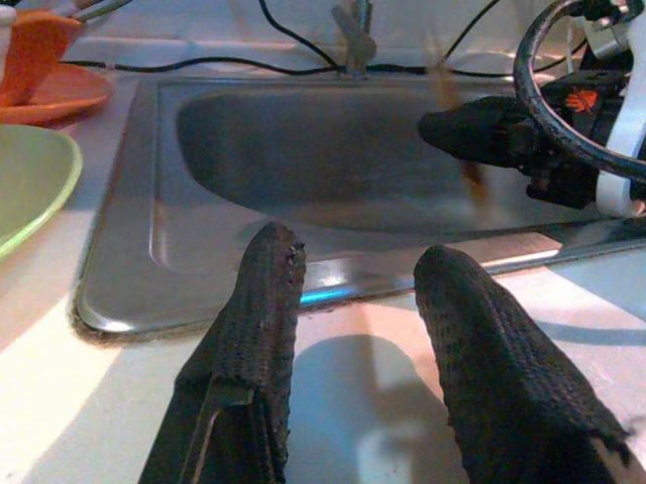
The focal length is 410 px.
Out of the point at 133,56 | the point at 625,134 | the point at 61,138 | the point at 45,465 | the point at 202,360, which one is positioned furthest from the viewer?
the point at 133,56

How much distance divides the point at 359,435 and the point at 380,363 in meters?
0.02

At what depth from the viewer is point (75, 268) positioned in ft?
0.47

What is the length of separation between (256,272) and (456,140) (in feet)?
0.56

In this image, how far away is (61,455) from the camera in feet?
0.30

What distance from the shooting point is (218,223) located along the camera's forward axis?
0.18 meters

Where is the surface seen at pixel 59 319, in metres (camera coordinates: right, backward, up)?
(-0.080, -0.121, -0.021)

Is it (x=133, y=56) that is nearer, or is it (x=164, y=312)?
(x=164, y=312)

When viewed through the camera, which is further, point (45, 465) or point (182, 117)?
point (182, 117)

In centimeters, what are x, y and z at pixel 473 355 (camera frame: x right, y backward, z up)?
(2.6, -7.1, -1.9)

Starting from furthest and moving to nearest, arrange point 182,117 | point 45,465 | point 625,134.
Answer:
point 182,117 > point 625,134 > point 45,465

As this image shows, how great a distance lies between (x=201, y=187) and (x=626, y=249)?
0.20 metres

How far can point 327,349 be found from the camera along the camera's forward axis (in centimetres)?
11.9

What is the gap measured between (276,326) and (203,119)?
0.36 m

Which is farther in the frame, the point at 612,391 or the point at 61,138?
the point at 61,138

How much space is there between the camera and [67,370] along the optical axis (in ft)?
0.35

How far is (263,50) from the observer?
19.36 inches

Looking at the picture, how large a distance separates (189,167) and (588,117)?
0.20 m

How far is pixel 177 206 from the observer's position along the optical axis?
188mm

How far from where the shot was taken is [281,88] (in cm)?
44.5

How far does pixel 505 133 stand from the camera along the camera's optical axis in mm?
192

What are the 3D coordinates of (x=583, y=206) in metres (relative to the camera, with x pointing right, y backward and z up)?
(0.122, -0.190, 0.020)
